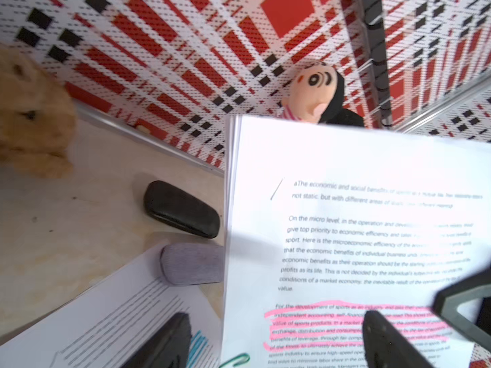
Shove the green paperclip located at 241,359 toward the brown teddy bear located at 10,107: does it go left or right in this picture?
left
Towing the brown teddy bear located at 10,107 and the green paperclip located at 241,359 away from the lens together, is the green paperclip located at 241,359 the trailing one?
yes
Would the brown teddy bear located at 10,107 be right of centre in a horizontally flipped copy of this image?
yes
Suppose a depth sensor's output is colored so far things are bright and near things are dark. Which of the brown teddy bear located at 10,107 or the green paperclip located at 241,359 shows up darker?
the green paperclip
